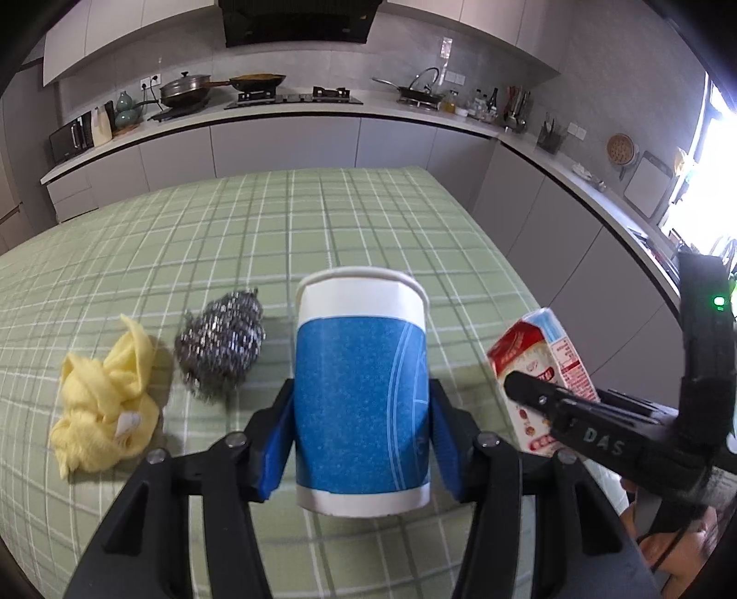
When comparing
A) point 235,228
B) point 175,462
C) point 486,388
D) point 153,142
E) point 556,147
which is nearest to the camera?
point 175,462

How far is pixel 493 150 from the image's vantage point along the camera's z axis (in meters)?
1.366

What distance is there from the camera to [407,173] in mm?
401

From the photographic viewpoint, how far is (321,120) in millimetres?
1107

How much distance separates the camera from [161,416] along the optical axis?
0.138 m

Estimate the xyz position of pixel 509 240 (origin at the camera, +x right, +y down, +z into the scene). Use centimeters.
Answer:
(86.7, -43.6, 144.2)

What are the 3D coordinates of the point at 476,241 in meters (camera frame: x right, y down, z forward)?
(0.132, -0.084, 0.296)

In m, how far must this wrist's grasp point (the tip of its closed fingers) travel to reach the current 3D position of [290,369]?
0.062

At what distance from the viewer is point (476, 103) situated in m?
1.438

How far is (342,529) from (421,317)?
117 millimetres

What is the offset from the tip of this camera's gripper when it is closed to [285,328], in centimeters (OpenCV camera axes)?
(-5.3, -2.6, 6.2)

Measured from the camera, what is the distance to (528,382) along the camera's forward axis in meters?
0.137

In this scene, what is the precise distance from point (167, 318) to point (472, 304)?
0.254 metres

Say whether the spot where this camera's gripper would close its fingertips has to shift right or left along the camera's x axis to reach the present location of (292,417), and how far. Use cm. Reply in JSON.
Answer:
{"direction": "left", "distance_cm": 2.5}

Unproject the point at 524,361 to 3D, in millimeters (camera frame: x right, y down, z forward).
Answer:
(103, 29, 154)

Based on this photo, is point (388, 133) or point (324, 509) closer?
point (324, 509)

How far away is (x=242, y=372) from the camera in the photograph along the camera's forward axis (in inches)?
5.67

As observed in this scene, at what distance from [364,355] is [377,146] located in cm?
148.9

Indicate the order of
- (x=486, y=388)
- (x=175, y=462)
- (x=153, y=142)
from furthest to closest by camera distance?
1. (x=153, y=142)
2. (x=486, y=388)
3. (x=175, y=462)

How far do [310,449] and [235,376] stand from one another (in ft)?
0.246

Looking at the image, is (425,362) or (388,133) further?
(388,133)

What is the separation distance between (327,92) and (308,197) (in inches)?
55.32

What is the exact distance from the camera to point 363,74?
1.292m

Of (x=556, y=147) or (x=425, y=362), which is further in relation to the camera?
(x=556, y=147)

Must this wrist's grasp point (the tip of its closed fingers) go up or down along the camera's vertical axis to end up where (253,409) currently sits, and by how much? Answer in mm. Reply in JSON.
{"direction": "down", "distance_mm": 22}

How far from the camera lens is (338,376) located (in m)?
0.090

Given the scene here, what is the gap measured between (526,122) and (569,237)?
4.085 feet
